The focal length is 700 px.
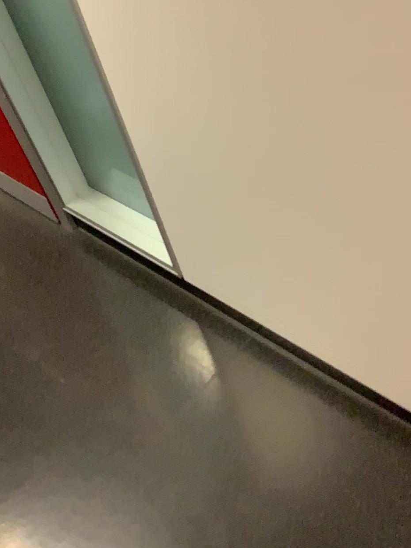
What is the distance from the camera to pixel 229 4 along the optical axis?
85 centimetres

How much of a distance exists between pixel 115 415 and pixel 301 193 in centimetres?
71

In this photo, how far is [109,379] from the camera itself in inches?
61.6

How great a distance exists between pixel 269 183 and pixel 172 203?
0.34 metres

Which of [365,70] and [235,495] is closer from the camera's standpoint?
[365,70]

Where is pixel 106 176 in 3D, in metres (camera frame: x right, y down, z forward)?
(-0.24, -0.24, 1.71)

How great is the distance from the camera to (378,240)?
974 millimetres

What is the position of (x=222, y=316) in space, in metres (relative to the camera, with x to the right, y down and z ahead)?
(0.04, 0.10, 1.59)

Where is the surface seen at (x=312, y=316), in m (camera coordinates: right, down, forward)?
(0.19, 0.08, 1.27)

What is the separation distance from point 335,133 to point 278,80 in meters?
0.10

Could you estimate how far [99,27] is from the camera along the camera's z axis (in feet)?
3.64

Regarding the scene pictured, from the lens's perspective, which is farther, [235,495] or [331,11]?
[235,495]

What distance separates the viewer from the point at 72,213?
75.9 inches

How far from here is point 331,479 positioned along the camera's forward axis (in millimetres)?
1298

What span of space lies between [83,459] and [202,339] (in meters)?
0.35

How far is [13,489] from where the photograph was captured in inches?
56.6

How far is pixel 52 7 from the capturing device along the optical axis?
4.50 ft

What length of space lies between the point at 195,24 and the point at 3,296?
111 centimetres

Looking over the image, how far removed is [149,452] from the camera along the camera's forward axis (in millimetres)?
1421

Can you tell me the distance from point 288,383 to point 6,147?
40.4 inches
